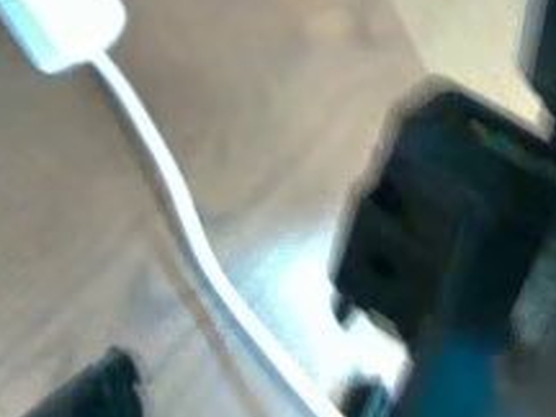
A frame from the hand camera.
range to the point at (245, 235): 59.0 centimeters
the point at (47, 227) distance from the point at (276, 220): 20.1 centimeters
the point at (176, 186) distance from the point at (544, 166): 39.7 centimeters
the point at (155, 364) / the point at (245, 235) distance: 12.2 centimeters
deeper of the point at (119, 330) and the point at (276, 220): The point at (276, 220)
